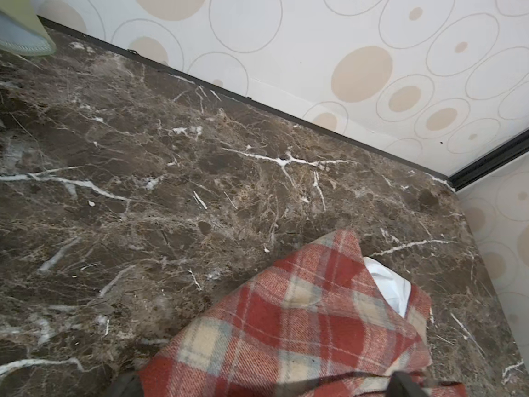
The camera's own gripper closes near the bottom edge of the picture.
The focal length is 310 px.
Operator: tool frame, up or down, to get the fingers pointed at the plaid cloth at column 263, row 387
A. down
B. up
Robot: A.
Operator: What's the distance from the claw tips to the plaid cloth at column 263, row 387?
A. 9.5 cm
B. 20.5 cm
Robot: B.
